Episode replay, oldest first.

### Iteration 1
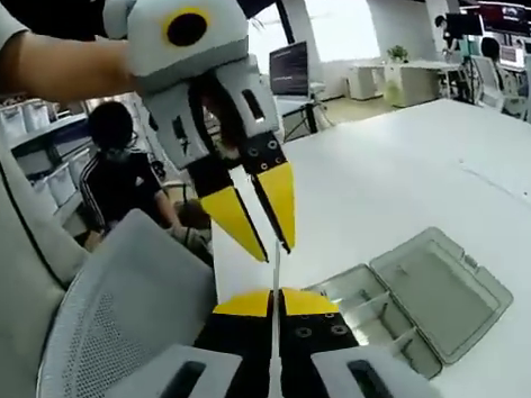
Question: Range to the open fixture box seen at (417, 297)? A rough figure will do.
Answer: Roughly 21 cm.

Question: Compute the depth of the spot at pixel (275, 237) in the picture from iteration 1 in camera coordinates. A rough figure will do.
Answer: Estimated at 42 cm.

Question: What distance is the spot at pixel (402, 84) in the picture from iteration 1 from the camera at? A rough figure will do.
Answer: It's 307 cm away.


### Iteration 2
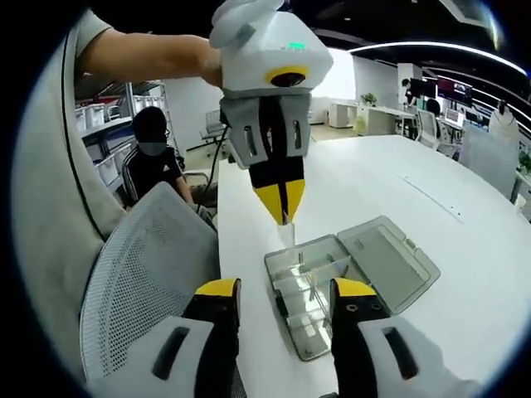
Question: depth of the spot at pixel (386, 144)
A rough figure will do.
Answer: Somewhere near 79 cm.

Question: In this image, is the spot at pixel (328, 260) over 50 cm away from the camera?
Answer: No


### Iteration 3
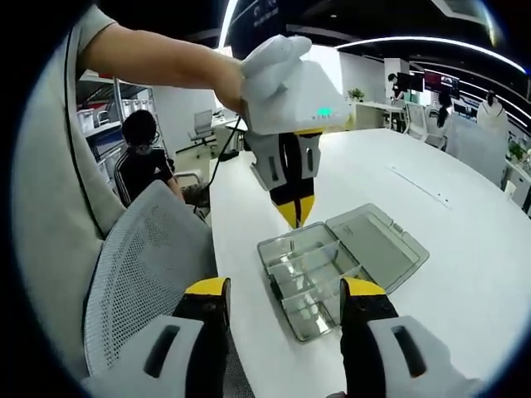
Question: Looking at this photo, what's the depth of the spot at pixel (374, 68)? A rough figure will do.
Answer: Estimated at 388 cm.

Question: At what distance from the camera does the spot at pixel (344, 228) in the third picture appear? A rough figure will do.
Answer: Maybe 29 cm.

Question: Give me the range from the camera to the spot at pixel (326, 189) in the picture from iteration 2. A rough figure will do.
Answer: The camera is 47 cm from the spot at pixel (326, 189) in the picture from iteration 2.

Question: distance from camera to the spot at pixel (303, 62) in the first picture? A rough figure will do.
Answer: About 78 cm.

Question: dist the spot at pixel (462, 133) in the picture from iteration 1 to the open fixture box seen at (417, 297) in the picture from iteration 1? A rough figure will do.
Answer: Just about 66 cm.

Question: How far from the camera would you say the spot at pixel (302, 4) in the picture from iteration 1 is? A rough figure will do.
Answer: That's 350 cm.

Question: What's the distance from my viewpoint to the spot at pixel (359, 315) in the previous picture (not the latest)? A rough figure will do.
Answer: Roughly 6 cm from the viewpoint.

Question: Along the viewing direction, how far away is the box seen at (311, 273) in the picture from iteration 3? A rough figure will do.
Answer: The camera is 26 cm from the box seen at (311, 273) in the picture from iteration 3.

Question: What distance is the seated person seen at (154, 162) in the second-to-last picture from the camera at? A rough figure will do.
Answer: Looks like 83 cm.

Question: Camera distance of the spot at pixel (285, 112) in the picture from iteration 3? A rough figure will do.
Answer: I'd say 10 cm.

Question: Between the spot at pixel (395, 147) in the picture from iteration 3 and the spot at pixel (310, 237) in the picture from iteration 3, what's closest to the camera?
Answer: That would be the spot at pixel (310, 237) in the picture from iteration 3.

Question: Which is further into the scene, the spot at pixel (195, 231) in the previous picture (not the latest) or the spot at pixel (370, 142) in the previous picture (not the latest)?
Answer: The farther one is the spot at pixel (370, 142) in the previous picture (not the latest).

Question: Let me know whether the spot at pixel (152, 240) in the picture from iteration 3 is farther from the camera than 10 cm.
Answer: Yes

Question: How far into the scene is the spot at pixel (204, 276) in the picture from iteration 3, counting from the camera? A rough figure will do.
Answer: I'd say 28 cm.

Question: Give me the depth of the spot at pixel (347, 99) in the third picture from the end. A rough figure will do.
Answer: It's about 457 cm away.

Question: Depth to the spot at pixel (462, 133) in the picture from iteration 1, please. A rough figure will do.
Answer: I'd say 55 cm.

